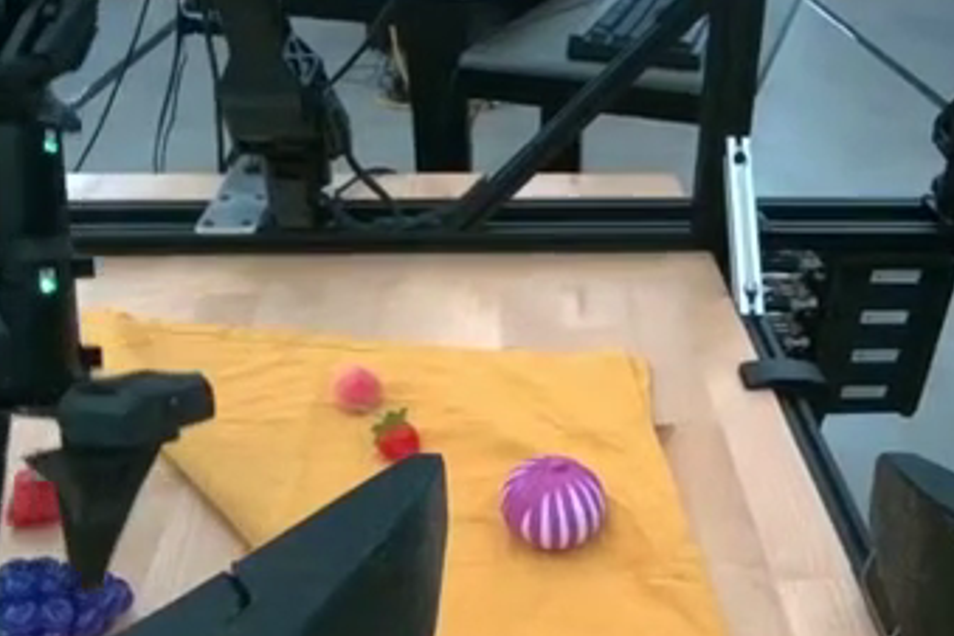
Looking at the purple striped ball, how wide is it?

5.4 centimetres.

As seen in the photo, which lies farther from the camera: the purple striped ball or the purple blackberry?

The purple striped ball.

